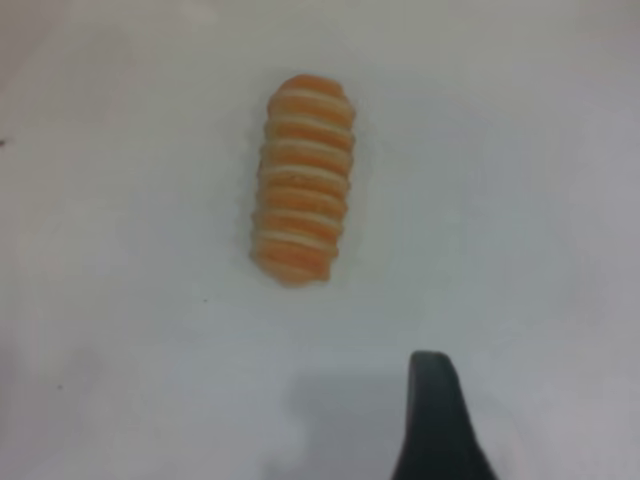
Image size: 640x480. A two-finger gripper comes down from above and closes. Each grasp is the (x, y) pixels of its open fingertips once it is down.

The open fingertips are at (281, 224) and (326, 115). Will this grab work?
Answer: No

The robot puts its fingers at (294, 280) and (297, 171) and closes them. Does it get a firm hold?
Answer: No

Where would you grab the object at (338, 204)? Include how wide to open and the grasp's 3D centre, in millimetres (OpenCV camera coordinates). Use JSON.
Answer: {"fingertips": [[242, 175], [363, 190]], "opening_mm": 85, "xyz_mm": [-8, -43, 424]}

